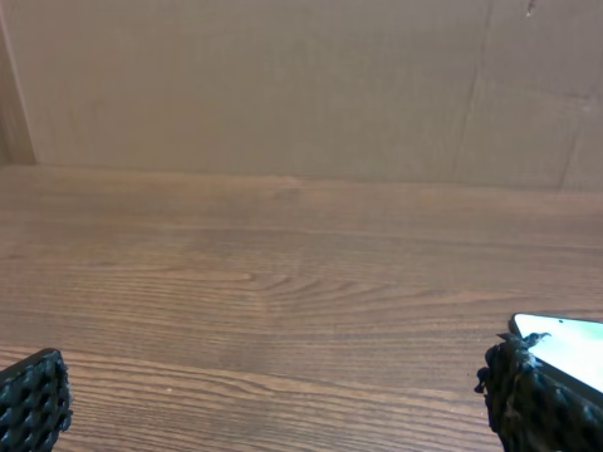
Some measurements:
Operator: Say whether the arm needs to shift left or right to align with the phone at (584,353).
Robot: right
Operator: What's the along-axis gap between the gripper tips and the phone at (584,353), in mm? Number only.
Robot: 161
